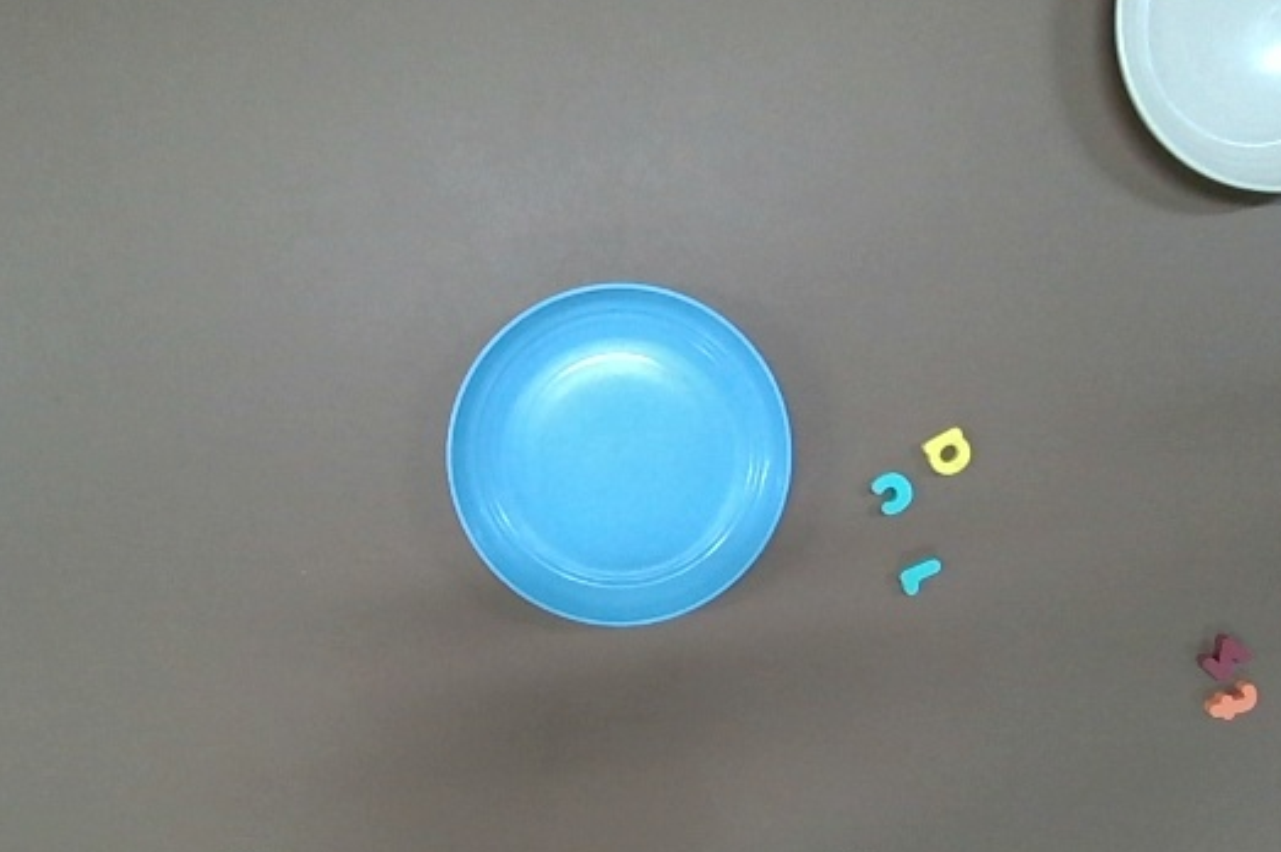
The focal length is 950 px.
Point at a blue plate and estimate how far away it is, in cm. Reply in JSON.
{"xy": [620, 439], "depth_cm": 56.3}
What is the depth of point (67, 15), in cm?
52.4
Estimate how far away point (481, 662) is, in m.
0.593
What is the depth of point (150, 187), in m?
0.541
